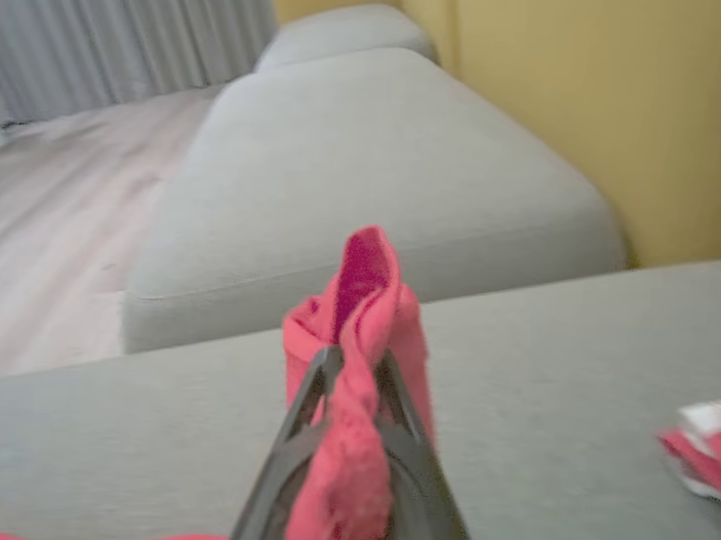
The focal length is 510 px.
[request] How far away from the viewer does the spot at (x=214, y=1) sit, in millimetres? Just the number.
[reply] 3227
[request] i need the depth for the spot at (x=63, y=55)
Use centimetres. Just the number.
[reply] 330.4
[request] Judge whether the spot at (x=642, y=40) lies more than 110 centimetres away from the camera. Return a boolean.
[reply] false
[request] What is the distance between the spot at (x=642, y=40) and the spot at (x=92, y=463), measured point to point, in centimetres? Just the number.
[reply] 60.1
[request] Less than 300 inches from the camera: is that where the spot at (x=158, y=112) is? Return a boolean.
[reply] true
